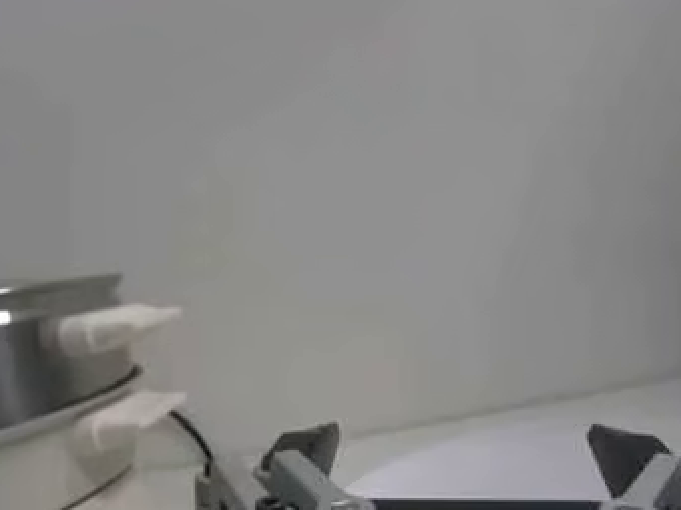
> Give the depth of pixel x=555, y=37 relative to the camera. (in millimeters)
686 millimeters.
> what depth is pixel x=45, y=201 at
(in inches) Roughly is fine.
I'd say 26 inches.
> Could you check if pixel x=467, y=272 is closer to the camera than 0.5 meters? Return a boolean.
false
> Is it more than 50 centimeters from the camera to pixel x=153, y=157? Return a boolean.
true
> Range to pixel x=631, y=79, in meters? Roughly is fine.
I'd estimate 0.69 meters.
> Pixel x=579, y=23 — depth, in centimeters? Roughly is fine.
Around 69 centimeters.
